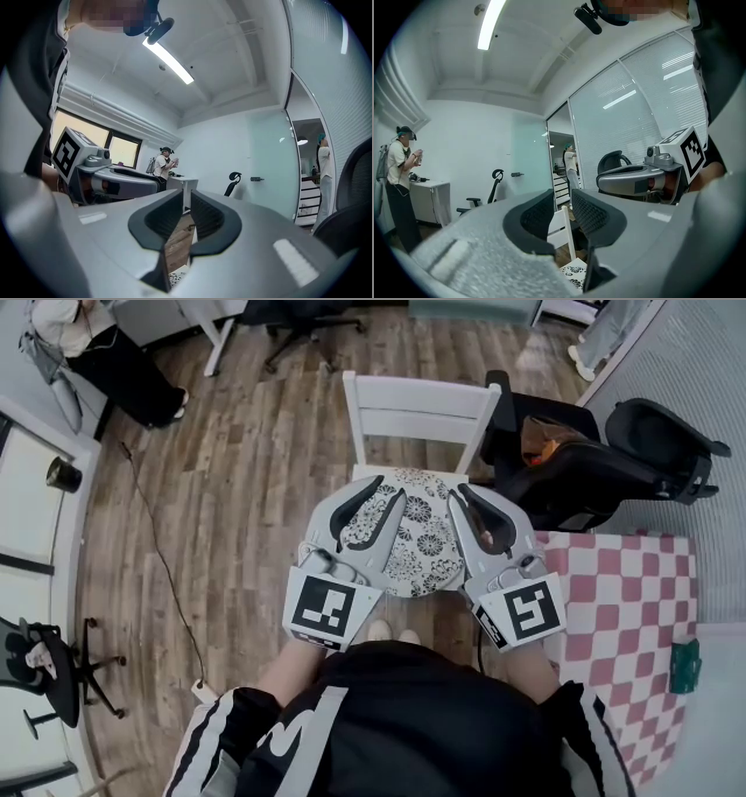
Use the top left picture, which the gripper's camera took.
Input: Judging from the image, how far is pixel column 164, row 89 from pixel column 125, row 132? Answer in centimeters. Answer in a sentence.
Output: The direct distance between pixel column 164, row 89 and pixel column 125, row 132 works out to 167.9 centimeters.
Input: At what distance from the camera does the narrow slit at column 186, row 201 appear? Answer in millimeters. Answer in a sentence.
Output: The narrow slit at column 186, row 201 sits 1970 millimeters from the camera.
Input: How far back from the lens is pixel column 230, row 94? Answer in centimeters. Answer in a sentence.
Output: Pixel column 230, row 94 has a depth from the camera of 219.1 centimeters.
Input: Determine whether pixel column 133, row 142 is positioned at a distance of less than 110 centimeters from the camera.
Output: no
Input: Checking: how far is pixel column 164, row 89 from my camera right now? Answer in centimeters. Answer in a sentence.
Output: Along the camera's viewing axis, pixel column 164, row 89 is 235.7 centimeters out.
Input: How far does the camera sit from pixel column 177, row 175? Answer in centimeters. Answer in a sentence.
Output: Pixel column 177, row 175 sits 212.1 centimeters from the camera.
